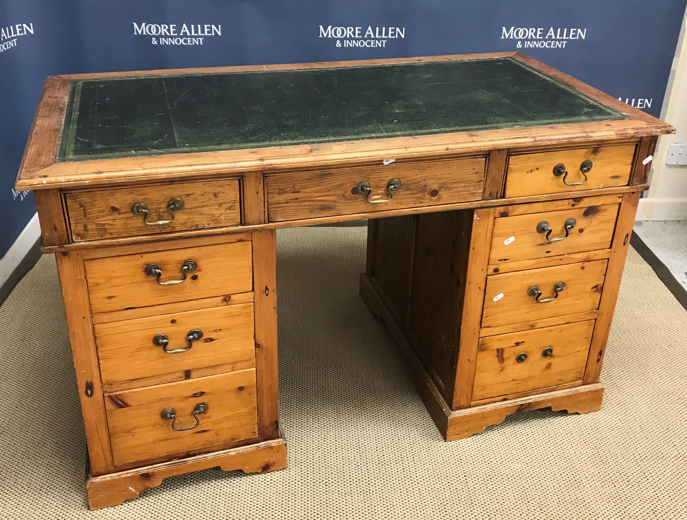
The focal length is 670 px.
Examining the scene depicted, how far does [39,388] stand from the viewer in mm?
2092

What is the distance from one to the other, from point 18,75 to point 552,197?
208 centimetres

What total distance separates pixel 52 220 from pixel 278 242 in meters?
1.66

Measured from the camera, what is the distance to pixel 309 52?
2725 millimetres

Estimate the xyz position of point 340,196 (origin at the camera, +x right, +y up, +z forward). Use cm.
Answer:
(-1, 15, 153)

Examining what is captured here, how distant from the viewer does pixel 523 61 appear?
2.18 m

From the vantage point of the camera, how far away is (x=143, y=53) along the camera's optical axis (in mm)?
2637

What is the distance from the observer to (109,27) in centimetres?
257

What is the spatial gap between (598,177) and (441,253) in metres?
0.46

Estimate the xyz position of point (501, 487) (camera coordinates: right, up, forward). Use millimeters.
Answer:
(420, -606, 1788)

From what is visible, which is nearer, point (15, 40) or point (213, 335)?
point (213, 335)

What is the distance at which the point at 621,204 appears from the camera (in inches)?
70.0

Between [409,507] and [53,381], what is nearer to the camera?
[409,507]

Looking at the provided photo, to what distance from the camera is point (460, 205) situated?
1.63m

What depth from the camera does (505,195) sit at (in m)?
1.65

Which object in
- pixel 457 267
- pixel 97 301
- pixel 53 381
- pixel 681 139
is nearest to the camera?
pixel 97 301

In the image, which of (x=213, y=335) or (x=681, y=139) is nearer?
(x=213, y=335)

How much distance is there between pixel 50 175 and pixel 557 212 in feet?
3.93

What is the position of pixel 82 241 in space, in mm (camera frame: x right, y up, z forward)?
(-541, 39, 1393)

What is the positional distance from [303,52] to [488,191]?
4.51 ft

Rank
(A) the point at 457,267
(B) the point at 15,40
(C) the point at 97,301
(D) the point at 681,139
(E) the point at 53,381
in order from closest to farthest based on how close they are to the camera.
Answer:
(C) the point at 97,301, (A) the point at 457,267, (E) the point at 53,381, (B) the point at 15,40, (D) the point at 681,139

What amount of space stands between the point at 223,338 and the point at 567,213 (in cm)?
93

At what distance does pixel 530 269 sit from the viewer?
5.87 ft
